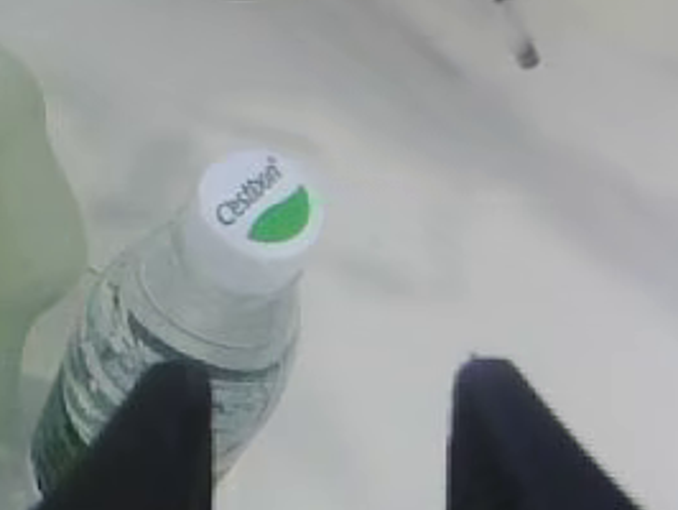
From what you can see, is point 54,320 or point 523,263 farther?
point 523,263

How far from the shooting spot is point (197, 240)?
285mm

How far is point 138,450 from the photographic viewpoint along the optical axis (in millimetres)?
99

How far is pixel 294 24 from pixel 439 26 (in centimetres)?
7.6

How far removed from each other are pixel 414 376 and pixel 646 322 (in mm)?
116

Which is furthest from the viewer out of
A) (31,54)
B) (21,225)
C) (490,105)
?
(490,105)

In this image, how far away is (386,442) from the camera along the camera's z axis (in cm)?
47.3

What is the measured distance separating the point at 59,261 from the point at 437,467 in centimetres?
16.0

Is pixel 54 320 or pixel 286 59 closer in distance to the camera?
pixel 54 320

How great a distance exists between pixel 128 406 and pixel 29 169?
13.29 inches

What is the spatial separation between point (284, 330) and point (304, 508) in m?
0.150

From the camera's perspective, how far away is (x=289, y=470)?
1.490 feet

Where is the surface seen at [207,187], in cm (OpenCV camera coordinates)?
(-3.0, -1.5, 28.6)

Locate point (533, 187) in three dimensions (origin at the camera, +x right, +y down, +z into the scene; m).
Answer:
(0.088, -0.031, 0.565)

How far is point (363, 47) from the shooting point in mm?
577

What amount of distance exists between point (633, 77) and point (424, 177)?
0.147 meters

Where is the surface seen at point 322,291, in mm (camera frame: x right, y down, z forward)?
(-7, 14, 498)

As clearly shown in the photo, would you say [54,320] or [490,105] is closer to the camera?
[54,320]

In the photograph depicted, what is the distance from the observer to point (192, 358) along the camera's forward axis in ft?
1.016

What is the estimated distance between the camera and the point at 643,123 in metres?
0.611

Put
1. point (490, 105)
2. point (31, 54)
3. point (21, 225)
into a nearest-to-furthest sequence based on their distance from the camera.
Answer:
1. point (21, 225)
2. point (31, 54)
3. point (490, 105)

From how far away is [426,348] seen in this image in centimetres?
50.0

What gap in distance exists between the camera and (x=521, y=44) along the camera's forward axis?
2.006ft
